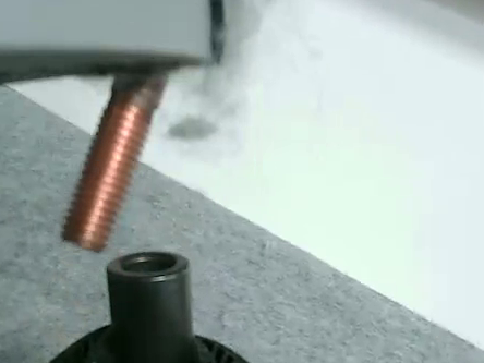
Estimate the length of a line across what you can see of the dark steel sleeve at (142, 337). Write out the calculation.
Physical size ≈ 1.9 cm
Edge pixels: (110, 341), (192, 332)
Size in the image = √((192 − 110)² + (341 − 332)²) = 82 px
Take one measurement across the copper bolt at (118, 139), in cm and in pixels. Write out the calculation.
Physical size ≈ 3.2 cm
Edge pixels: (81, 245), (142, 76)
Size in the image = √((142 − 81)² + (245 − 76)²) = 180 px
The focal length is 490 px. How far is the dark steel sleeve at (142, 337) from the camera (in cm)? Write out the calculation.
Distance = focal length × physical size / size in the image = 490 × 1.9 / 82 = 11.4 cm
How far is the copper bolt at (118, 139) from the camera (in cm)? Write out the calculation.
Distance = focal length × physical size / size in the image = 490 × 3.2 / 180 = 8.7 cm
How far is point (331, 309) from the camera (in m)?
0.39
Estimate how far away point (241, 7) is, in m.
0.41
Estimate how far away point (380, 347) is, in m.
0.37
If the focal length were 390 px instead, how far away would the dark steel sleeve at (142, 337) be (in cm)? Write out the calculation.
Distance = focal length × physical size / size in the image = 390 × 1.9 / 82 = 9.0 cm
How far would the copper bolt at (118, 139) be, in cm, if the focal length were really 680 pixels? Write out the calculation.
Distance = focal length × physical size / size in the image = 680 × 3.2 / 180 = 12.1 cm
